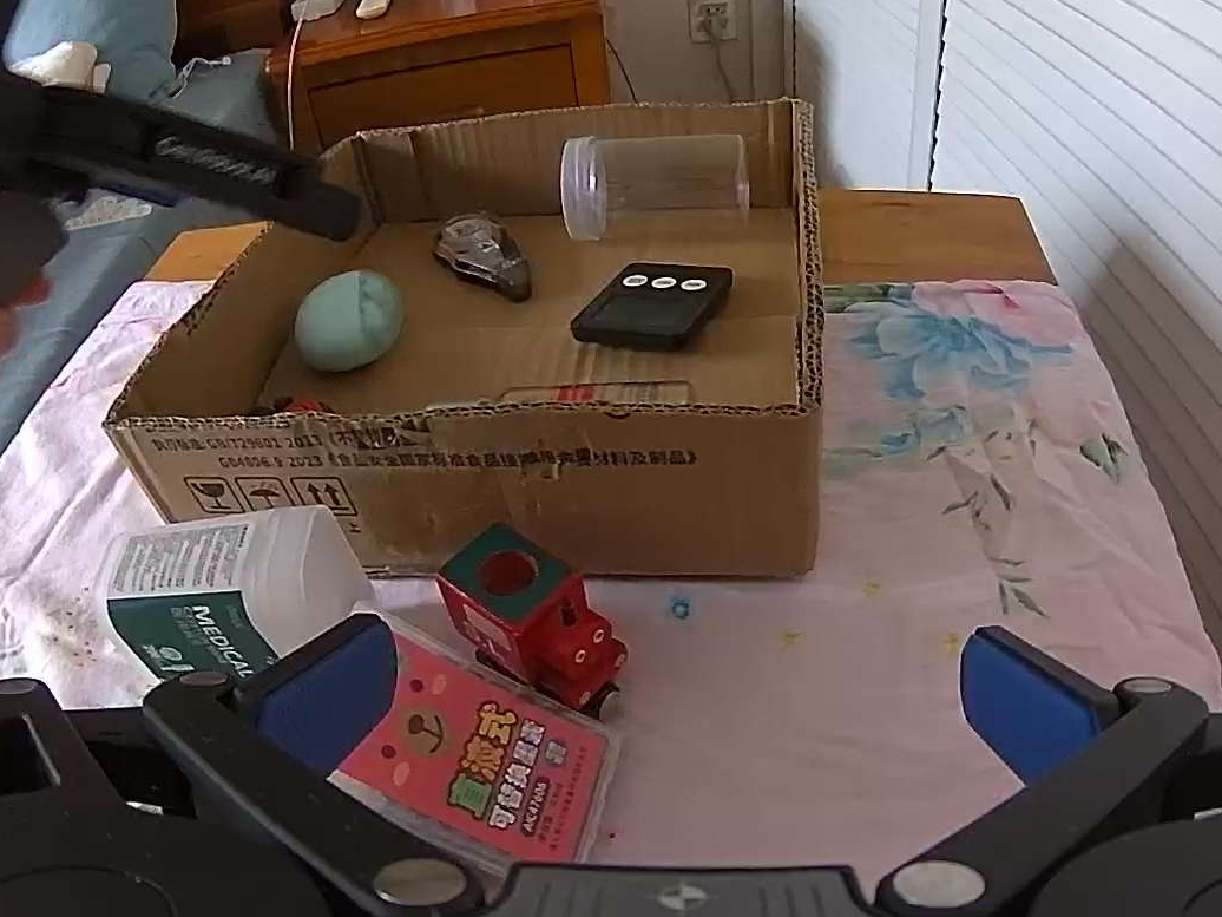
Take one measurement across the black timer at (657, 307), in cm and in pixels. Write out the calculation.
Actual size ≈ 5.8 cm
Edges: (587, 305), (720, 309)
Apparent size = √((720 − 587)² + (309 − 305)²) = 133 px
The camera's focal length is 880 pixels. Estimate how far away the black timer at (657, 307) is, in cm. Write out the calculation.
Depth = focal length × actual size ÷ apparent size = 880 × 5.8 ÷ 133 = 38.4 cm
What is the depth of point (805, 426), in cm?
24.6
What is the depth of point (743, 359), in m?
0.355
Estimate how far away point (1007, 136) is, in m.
0.652
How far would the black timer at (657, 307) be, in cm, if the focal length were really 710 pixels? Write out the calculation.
Depth = focal length × actual size ÷ apparent size = 710 × 5.8 ÷ 133 = 31.0 cm
